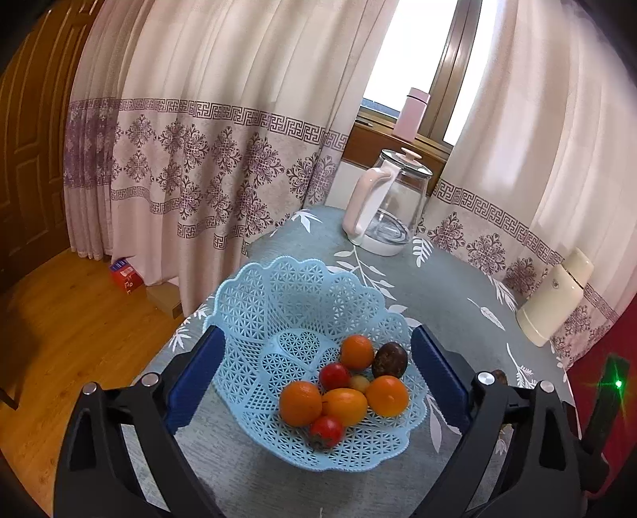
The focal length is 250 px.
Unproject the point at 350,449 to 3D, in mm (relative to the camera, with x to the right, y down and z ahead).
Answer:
(28, 152, 154)

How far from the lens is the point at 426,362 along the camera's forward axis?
3.61 inches

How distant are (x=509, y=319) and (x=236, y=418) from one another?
0.597 meters

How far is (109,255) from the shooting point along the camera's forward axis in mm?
1071

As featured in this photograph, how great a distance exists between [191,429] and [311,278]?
20.3 centimetres

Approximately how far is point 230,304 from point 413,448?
23.5 cm

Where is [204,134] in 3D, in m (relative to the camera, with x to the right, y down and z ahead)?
(-0.328, -0.369, 0.595)

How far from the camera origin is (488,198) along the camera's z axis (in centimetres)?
54.9

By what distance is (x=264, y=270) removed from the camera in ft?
0.803

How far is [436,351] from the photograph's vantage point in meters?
0.087

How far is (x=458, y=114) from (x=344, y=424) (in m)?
0.867

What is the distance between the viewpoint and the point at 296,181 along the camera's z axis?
25.30 inches

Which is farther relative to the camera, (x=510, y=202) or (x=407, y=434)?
(x=510, y=202)

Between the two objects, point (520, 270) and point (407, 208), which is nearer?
point (407, 208)

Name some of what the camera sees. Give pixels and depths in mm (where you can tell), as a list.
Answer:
- light blue lattice basket (287, 303): 269 mm
- cream flask (555, 303)
- pink handle (362, 199): 393 mm

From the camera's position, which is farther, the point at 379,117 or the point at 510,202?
the point at 379,117

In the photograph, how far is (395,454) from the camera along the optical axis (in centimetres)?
13.6

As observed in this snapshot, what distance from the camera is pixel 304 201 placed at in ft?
2.341
